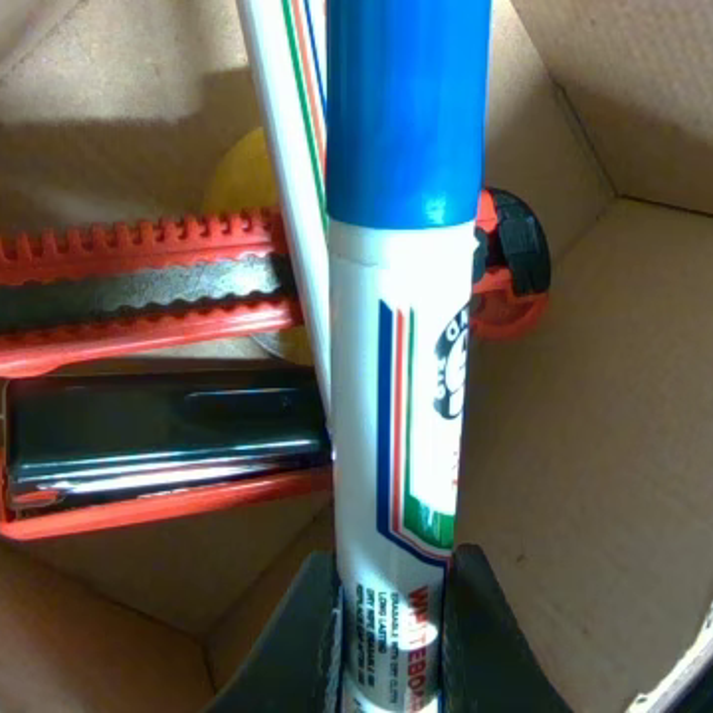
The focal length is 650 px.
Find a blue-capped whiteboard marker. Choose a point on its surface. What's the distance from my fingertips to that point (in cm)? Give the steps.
Where the fingertips would meet: pixel (372, 585), depth: about 9.5 cm
Blue-capped whiteboard marker: pixel (407, 42), depth: about 5.3 cm
Ahead = object depth - fingertip depth = 5.3 - 9.5 = -4.2 cm
Right of the fingertips: about 0.3 cm
Down from the fingertips: about -6.0 cm
Distance = sqrt(ahead^2 + right^2 + down^2) = sqrt((-4.2)^2 + 0.3^2 + (-6.0)^2) = 7.3 cm
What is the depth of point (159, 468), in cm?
12.6
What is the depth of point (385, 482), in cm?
6.8
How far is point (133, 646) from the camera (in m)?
0.165
